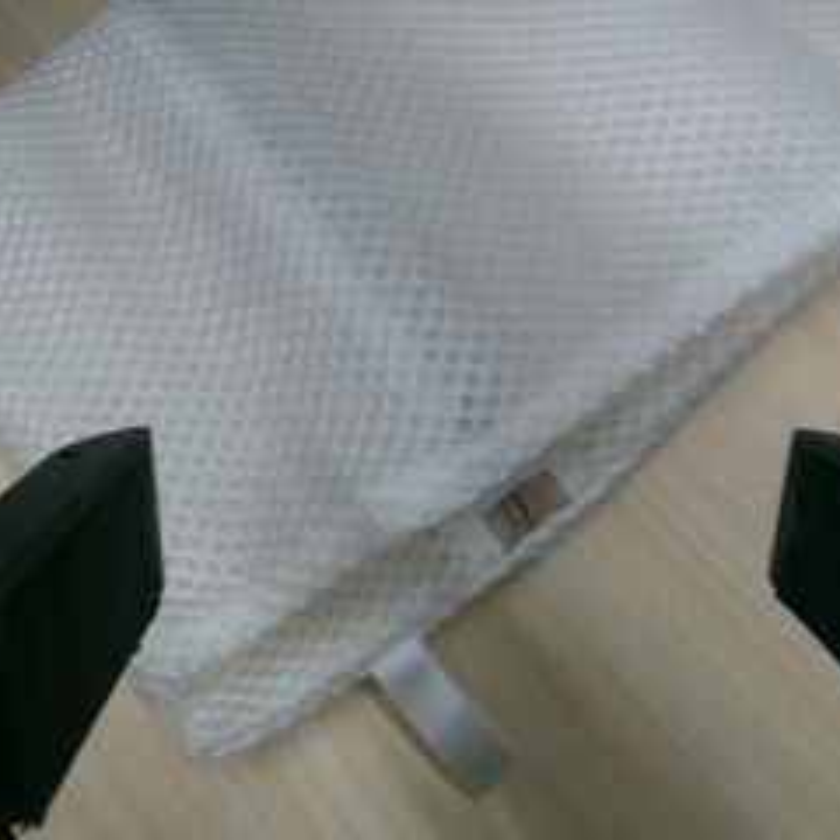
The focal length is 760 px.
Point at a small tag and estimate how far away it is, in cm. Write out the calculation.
Pixel: (530, 505)
Endpoints: (495, 532), (558, 483)
Size in pixels = √((558 − 495)² + (532 − 483)²) = 80 px
Real size ≈ 1.6 cm
Depth = focal length × real size / size in pixels = 760 × 1.6 / 80 = 15.2 cm
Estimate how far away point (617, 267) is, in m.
0.16
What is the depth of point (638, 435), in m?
0.15
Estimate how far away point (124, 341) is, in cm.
17.3
